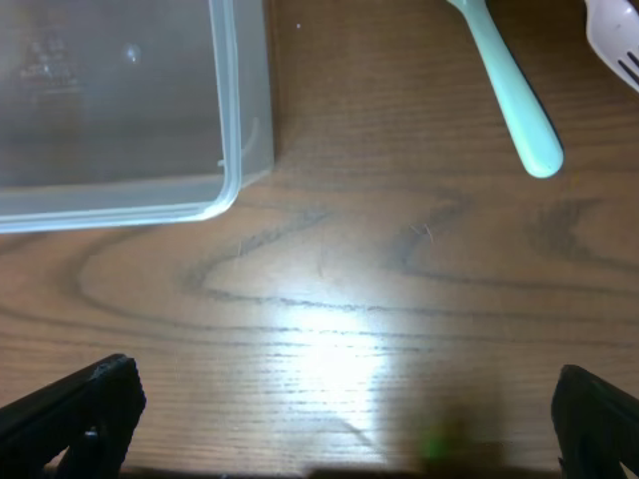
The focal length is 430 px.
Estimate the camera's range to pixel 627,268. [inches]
approx. 9.7 inches
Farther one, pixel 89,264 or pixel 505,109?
pixel 89,264
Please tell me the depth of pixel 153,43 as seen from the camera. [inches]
approx. 10.5 inches
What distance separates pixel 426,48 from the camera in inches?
approx. 9.5 inches
